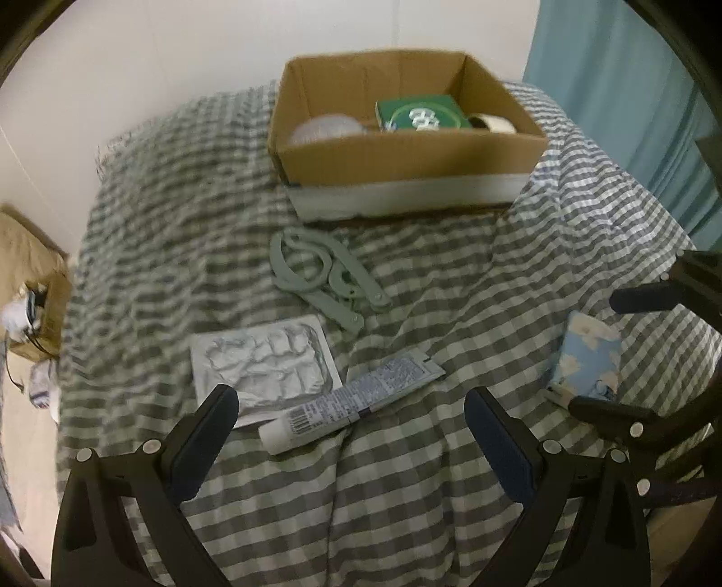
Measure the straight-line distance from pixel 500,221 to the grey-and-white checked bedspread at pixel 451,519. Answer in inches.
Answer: 10.1 in
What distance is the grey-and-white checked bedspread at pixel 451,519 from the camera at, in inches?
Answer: 4.8 in
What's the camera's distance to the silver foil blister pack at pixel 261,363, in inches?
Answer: 6.9 in
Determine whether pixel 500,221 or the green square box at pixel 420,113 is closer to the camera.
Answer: the green square box at pixel 420,113
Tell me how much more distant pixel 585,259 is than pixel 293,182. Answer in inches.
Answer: 1.3 in
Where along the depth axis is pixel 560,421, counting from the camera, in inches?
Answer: 5.7 in
